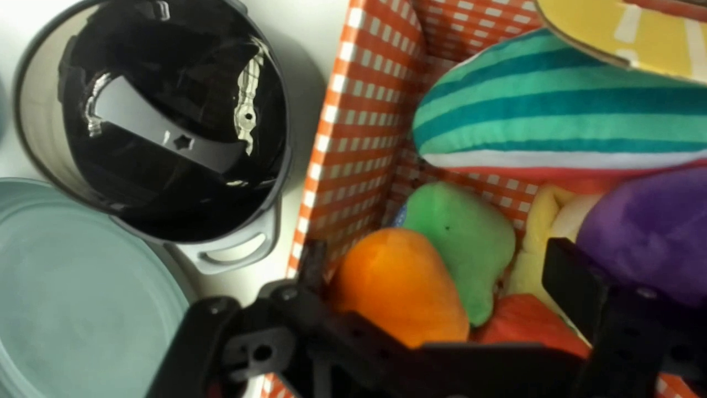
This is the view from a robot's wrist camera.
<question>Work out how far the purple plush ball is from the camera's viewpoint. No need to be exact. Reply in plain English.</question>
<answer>The purple plush ball sits about 11 cm away.</answer>
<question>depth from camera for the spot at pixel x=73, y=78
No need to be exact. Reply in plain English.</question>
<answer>Its depth is about 17 cm.</answer>
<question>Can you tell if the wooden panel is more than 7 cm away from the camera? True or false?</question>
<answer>I can't see the wooden panel here.</answer>
